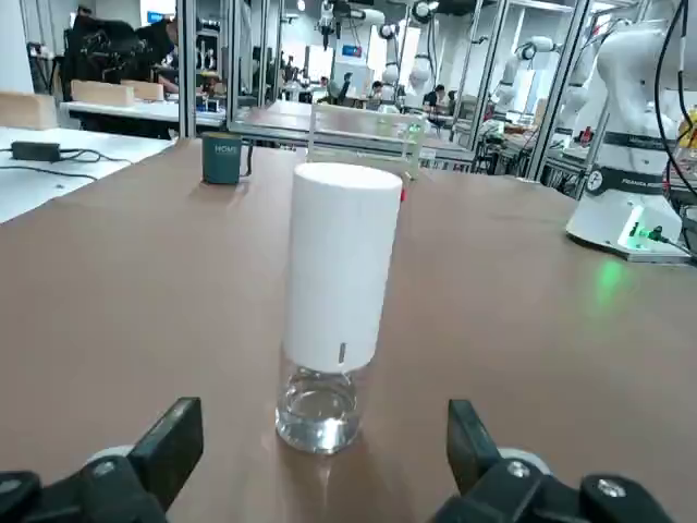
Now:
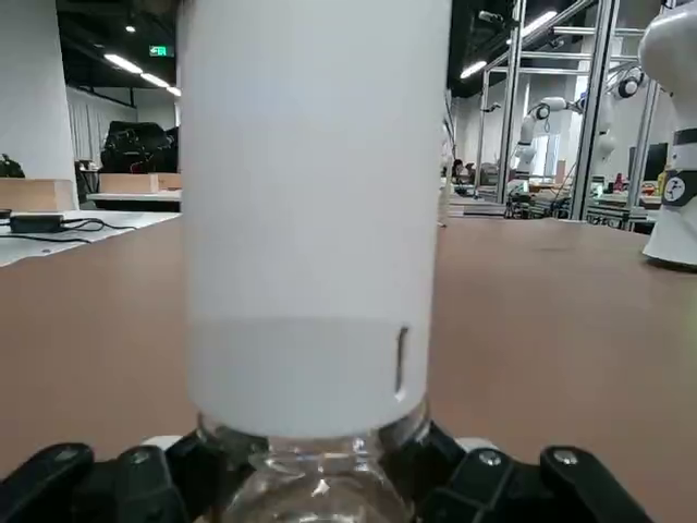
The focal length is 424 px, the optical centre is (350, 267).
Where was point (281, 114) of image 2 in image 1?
[317, 259]
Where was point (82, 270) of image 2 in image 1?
[105, 216]
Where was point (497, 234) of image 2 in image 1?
[456, 193]
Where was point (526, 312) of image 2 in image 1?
[455, 280]
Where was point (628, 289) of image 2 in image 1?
[539, 263]
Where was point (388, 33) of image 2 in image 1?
[360, 229]
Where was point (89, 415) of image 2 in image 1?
[167, 345]
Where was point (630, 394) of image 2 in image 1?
[497, 348]
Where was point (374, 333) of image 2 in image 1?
[345, 336]
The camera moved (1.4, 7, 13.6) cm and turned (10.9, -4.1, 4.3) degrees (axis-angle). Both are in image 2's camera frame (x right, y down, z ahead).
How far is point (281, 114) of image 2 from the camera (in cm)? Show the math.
Same point in image 1: (317, 259)
Lens distortion: small
With the camera's turn undone = (317, 259) rotated by (-10.9, 4.1, -4.3) degrees = (350, 342)
Disparity in y = 342 - 114 = 228 px
Pixels from centre = 342 - 267 = 75 px
Depth = (focal length × move down - pixels from centre × move ahead) / disparity = (424 × 7 - 75 × 13.6) / 228 = (2968 - 1020) / 228 = 1948 / 228 = 8.5 cm
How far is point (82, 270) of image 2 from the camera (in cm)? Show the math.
Same point in image 1: (105, 216)
Lens distortion: small
With the camera's turn undone = (105, 216) rotated by (-10.9, 4.1, -4.3) degrees = (144, 314)
Disparity in x = 144 - 82 = 62 px
Pixels from centre = 144 - 350 = -206 px
Depth = (focal length × move right - pixels from centre × move ahead) / disparity = (424 × 1.4 - (-206) × 13.6) / 62 = (593.6 - (-2801.6)) / 62 = 3395.2 / 62 = 54.8 cm
